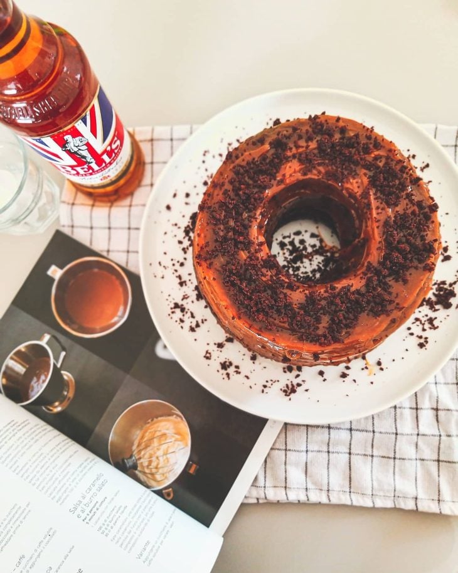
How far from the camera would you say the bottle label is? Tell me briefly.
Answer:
Maybe 22 inches.
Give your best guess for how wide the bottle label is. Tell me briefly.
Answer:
Just about 3 inches.
